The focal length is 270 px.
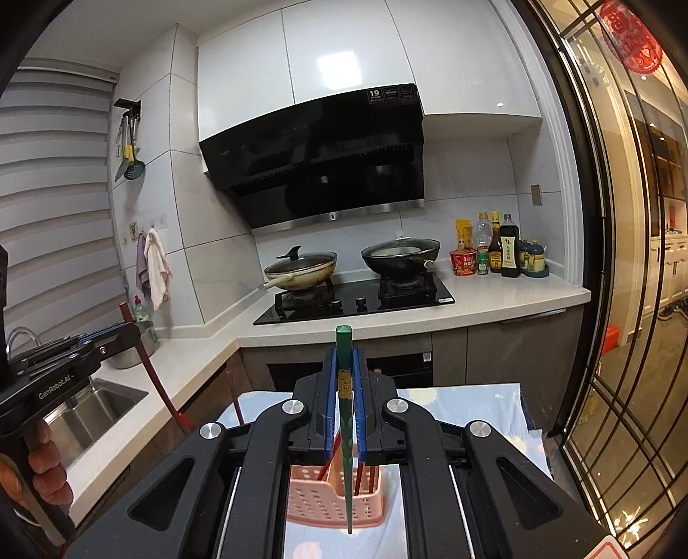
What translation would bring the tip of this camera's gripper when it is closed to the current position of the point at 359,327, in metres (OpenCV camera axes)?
(0.041, 0.083, 0.697)

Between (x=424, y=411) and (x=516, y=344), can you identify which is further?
(x=516, y=344)

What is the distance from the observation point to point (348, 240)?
4.412 ft

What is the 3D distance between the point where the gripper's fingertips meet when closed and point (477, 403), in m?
0.48

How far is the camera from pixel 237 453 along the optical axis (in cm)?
6.4

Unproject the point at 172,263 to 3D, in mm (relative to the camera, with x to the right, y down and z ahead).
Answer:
(-672, -101, 877)

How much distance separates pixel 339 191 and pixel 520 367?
106.6 cm

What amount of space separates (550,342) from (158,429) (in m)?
1.26

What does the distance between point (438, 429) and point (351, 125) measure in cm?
100.8

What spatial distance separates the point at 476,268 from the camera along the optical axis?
1.13 meters

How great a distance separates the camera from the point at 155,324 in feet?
3.23

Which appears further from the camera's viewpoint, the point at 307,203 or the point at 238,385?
the point at 307,203

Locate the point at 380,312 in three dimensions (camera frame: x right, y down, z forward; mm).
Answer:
(121, 81, 913)

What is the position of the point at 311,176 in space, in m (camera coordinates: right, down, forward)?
(-0.154, -0.502, 1.114)

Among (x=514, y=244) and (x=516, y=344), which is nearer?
(x=516, y=344)

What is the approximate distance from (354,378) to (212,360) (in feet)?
2.62

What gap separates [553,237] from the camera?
0.87 meters

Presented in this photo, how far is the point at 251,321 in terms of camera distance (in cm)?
105.5

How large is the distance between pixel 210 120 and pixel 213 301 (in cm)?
79.0

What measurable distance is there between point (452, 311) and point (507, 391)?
1.211 feet

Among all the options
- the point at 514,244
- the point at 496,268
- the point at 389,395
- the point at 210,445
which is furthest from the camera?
the point at 496,268

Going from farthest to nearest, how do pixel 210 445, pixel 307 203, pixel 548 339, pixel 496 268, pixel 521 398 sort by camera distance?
pixel 307 203 > pixel 496 268 > pixel 548 339 > pixel 521 398 > pixel 210 445

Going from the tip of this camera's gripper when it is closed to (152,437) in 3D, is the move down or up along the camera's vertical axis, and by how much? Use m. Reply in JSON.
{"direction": "down", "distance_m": 0.323}

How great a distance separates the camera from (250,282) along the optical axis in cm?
132.7

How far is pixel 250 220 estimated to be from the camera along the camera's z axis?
4.252 feet

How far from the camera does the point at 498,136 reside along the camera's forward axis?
1028mm

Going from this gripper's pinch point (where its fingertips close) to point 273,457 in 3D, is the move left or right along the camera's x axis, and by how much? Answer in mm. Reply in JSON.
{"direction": "left", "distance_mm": 20}
